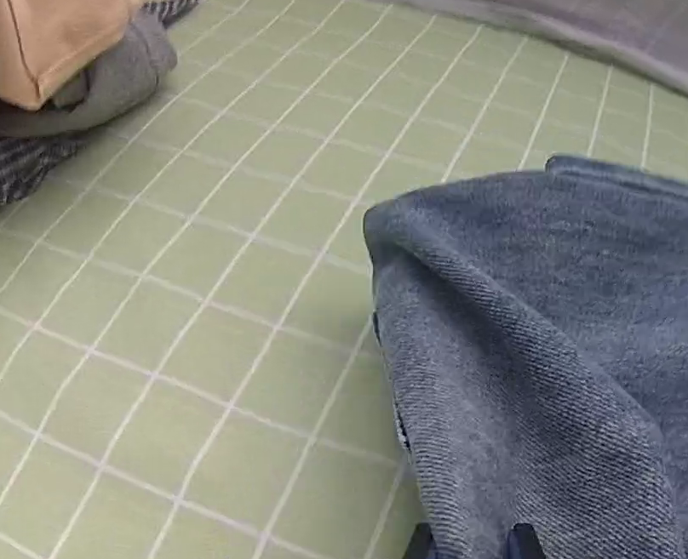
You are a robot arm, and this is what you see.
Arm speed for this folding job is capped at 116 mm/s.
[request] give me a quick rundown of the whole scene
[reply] A piece of blue denim fills the lower right, with two dark gripper tips at its bottom edge. At the top left there's a small pile of fabric in tan, grey and a dark pattern. Both are on a light green cloth with white grid lines, and a greyish strip runs along the top right.
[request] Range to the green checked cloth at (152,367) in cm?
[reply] Roughly 28.6 centimeters from the viewpoint.
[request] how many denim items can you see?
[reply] There's one denim item in view.
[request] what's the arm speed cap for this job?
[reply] 116 mm/s
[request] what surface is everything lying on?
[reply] A light green cloth, like a sheet, with a grid of white lines.
